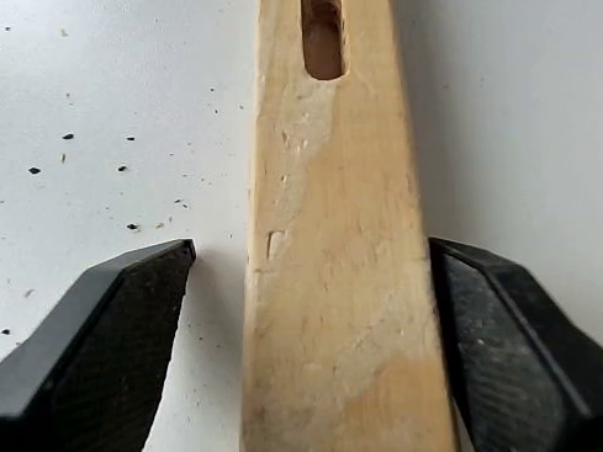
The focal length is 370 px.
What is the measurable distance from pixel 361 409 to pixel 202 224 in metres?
0.057

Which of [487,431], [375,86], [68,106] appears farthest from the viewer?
[68,106]

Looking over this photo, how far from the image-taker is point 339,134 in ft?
0.278

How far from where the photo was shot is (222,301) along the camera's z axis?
3.53 inches

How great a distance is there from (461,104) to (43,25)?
13.3 cm

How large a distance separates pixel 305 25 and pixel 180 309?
0.078 metres

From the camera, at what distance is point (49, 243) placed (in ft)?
0.308

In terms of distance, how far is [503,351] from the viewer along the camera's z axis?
6.3 cm

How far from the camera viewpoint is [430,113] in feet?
0.349

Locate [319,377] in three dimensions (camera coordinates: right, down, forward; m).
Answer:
(0.003, 0.028, 0.069)

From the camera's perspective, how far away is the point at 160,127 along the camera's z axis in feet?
0.347

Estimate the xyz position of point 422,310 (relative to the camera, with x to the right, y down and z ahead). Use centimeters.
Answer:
(2.3, 1.6, 7.2)

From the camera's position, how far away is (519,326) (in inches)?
2.35

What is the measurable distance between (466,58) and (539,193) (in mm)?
46

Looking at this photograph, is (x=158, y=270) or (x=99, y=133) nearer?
(x=158, y=270)

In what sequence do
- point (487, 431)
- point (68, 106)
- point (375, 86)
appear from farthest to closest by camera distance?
point (68, 106)
point (375, 86)
point (487, 431)

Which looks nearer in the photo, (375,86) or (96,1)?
(375,86)

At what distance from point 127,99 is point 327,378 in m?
0.095

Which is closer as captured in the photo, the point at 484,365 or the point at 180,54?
the point at 484,365

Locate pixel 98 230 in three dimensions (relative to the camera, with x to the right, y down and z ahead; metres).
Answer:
(-0.052, 0.001, 0.095)

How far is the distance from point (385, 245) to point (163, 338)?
5.0 centimetres

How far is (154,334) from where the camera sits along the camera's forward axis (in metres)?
0.075

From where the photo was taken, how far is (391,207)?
8.0 centimetres
